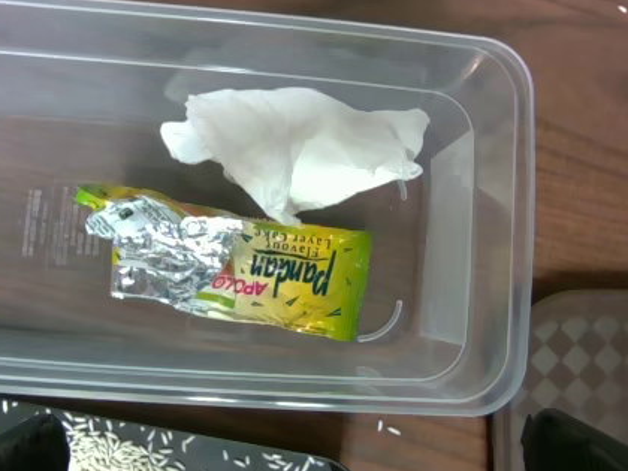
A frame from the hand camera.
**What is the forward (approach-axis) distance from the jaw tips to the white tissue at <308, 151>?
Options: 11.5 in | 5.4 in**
5.4 in

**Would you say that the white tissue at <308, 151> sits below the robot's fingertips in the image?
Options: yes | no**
no

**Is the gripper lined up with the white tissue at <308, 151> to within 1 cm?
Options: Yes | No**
No

